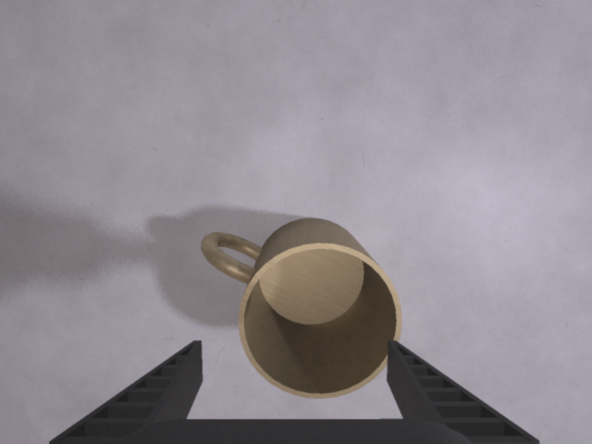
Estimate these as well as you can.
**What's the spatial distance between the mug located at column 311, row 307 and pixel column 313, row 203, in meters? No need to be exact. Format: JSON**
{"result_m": 0.08}

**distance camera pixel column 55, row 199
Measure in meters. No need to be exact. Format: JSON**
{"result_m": 0.29}

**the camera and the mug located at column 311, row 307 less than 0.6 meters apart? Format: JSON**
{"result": true}

